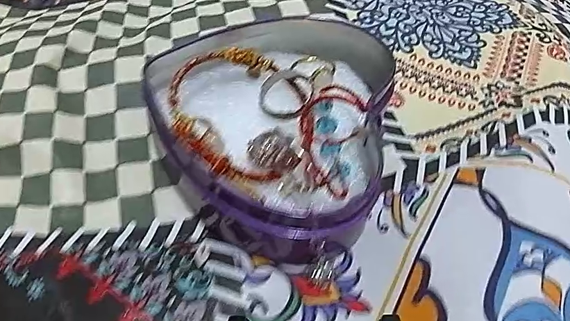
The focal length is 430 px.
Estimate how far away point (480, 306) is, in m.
0.12
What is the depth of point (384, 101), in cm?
16.0
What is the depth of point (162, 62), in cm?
15.0
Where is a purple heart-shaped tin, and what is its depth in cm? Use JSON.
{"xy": [287, 229], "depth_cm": 13.2}
